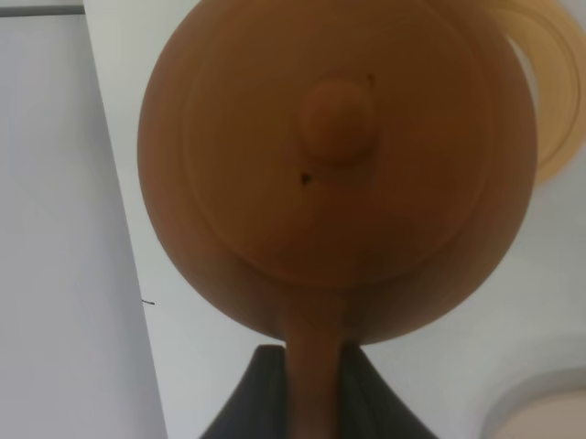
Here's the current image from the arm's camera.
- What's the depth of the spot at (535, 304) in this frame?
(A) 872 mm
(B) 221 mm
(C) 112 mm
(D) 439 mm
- (B) 221 mm
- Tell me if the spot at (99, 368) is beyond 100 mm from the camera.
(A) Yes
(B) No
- (A) Yes
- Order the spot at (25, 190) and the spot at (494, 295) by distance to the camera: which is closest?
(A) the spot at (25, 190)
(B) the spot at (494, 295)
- (B) the spot at (494, 295)
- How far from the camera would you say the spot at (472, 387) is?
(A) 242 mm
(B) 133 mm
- (A) 242 mm
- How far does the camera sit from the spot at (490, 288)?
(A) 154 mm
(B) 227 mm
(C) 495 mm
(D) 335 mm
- (B) 227 mm
